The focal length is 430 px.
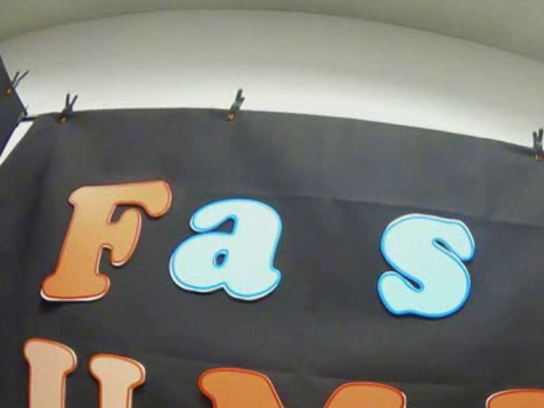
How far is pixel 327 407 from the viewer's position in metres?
0.628

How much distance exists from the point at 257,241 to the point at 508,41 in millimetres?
2005

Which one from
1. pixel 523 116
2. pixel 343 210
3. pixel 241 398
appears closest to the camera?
pixel 241 398

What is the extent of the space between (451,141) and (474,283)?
495mm

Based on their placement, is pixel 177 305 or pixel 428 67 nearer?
pixel 177 305

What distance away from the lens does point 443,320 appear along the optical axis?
2.345 ft

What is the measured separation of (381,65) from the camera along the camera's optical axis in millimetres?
1940

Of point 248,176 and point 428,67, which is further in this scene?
point 428,67

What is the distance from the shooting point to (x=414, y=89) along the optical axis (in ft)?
5.978

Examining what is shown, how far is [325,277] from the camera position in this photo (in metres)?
0.811

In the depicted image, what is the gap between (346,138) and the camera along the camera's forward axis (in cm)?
108.1

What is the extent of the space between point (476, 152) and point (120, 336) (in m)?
1.001

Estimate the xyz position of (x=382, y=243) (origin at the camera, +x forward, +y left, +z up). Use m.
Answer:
(0.850, -0.229, -0.094)

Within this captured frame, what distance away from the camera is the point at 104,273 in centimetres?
87.9

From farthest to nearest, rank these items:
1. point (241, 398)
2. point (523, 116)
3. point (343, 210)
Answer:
point (523, 116), point (343, 210), point (241, 398)

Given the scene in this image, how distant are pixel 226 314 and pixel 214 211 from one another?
0.905ft

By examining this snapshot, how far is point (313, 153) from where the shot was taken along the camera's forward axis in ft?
3.456

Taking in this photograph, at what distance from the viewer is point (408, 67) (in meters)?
1.929

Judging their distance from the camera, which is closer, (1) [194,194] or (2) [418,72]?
(1) [194,194]

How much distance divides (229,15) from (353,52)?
35.62 inches

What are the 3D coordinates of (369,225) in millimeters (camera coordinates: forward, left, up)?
(888, -209, -52)

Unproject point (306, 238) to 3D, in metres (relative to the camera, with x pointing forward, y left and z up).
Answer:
(0.879, -0.073, -0.082)

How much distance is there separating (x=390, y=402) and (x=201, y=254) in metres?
0.499
